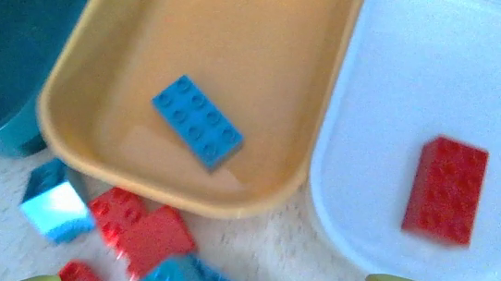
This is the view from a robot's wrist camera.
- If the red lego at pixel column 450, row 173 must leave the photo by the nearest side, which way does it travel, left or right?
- Right
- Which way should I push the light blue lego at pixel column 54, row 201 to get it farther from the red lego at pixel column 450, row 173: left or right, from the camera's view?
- Left
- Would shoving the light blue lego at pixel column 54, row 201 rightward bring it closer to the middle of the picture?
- Yes
